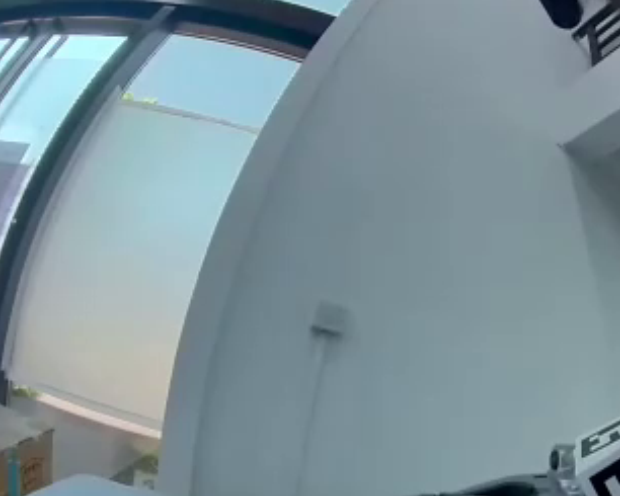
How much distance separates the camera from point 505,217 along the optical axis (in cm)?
106.3

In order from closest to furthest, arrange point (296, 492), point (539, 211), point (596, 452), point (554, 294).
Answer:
point (596, 452)
point (296, 492)
point (554, 294)
point (539, 211)

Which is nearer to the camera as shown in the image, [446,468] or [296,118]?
[446,468]

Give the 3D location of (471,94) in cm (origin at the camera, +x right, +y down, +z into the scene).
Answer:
(64.1, -73.0, 125.2)

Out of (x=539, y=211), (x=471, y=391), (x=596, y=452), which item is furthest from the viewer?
(x=539, y=211)

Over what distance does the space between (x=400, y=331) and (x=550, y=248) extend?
80.7 centimetres

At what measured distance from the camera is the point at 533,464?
0.732 metres

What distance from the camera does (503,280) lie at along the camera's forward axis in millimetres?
971

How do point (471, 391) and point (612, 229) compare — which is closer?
point (471, 391)

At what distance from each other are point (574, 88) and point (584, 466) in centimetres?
198.7

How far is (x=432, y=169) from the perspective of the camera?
1.079 meters

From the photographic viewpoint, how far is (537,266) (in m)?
1.014

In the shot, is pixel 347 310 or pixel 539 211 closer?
pixel 347 310

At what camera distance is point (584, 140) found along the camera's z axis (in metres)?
1.187

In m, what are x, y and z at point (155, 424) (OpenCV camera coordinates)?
(-0.631, 0.600, 1.064)

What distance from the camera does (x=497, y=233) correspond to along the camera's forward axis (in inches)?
40.70

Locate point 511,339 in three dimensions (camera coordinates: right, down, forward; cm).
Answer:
(70.9, 29.9, 89.8)

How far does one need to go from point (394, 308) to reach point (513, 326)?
0.485m

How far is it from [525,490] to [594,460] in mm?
102

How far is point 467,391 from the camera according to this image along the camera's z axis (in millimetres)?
821

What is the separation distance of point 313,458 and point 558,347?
104.4 centimetres

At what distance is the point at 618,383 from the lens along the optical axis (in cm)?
87.6

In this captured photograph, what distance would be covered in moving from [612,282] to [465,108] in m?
1.144
